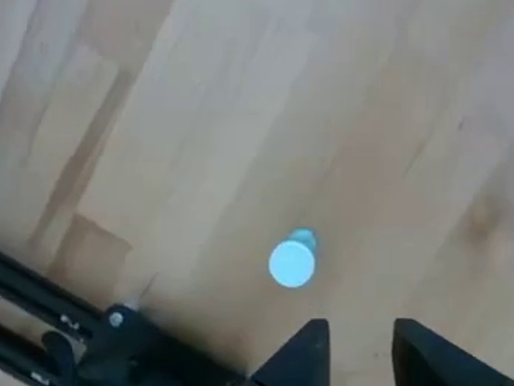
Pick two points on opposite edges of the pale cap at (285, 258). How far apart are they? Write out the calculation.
True size ≈ 2.8 cm
Endpoints: (268, 258), (315, 258)
Apparent size = 315 - 268 = 47 px
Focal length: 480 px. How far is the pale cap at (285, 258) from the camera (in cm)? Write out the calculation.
Distance = focal length · true size / apparent size = 480 · 2.8 / 47 = 28.6 cm
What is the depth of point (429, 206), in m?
0.326
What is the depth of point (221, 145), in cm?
32.4
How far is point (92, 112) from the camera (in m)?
0.324
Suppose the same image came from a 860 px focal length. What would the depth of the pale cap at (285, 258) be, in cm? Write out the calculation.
Distance = focal length · true size / apparent size = 860 · 2.8 / 47 = 51.2 cm
